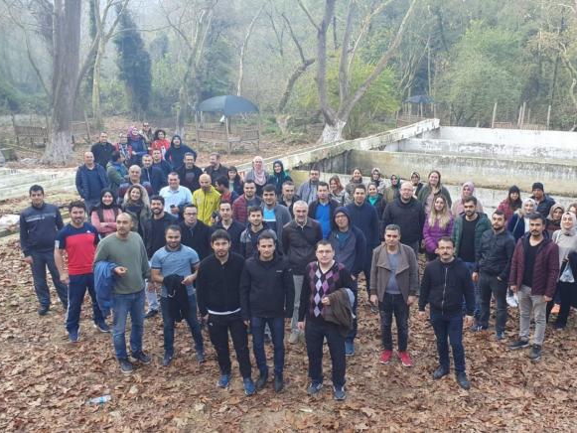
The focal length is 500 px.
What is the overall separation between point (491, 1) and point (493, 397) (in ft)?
113

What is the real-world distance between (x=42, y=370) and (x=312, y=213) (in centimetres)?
349

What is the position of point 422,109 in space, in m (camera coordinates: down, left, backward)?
(-6.81, -8.55, -31.32)

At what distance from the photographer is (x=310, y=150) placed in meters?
14.9

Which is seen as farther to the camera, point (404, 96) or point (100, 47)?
point (404, 96)

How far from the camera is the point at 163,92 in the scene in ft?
106

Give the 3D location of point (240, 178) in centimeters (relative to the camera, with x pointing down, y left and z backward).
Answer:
(-65, 80, -858)

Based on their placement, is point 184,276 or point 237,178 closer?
point 184,276

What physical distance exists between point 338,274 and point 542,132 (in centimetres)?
1890

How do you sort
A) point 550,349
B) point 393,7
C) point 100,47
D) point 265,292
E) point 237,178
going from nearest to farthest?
point 265,292 < point 550,349 < point 237,178 < point 100,47 < point 393,7

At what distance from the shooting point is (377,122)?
2506cm

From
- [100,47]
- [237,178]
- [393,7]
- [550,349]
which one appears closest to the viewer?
[550,349]

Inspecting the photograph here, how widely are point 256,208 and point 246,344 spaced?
1.55m

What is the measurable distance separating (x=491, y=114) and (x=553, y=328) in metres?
24.7

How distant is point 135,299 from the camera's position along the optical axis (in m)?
5.28

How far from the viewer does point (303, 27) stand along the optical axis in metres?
36.8

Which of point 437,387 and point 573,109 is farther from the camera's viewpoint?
point 573,109

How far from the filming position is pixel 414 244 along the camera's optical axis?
678 centimetres

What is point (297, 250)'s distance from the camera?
5508 mm

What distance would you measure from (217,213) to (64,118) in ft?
43.1

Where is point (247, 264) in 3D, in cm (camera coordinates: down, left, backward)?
(44, 37, -464)

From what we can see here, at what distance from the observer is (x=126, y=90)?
3174 cm

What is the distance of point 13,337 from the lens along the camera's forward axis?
621cm
